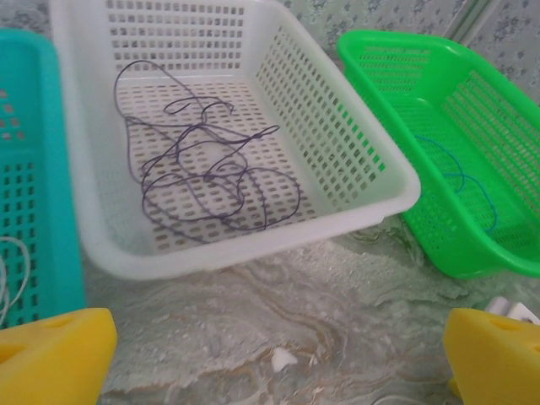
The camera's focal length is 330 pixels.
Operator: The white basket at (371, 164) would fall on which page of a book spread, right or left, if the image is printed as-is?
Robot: Right
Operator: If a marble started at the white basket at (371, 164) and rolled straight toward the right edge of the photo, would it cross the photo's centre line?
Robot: No
